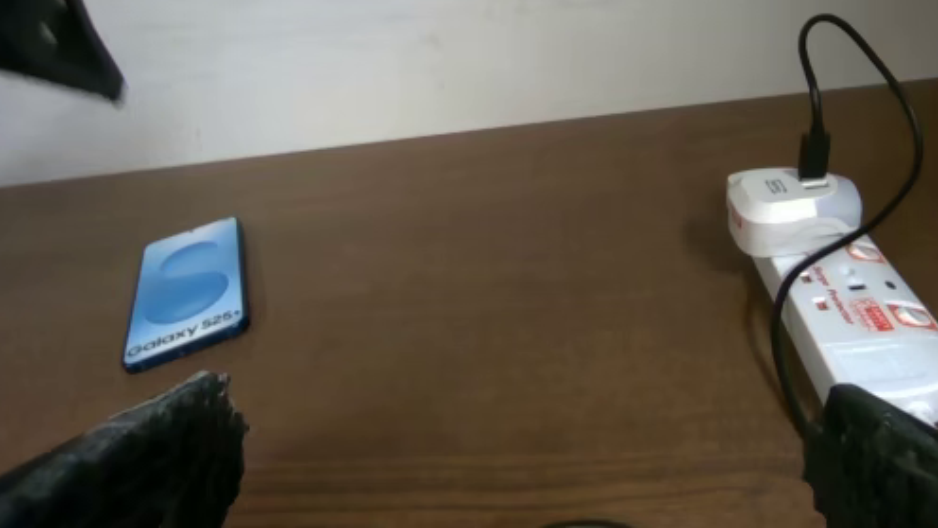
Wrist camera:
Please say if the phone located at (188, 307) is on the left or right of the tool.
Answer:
left
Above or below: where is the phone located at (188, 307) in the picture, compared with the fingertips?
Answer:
above
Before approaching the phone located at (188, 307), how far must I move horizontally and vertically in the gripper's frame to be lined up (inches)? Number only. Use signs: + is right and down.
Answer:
[-9.1, 6.8]
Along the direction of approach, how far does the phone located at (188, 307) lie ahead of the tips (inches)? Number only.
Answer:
10.5
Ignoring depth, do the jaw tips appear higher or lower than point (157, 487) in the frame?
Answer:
higher
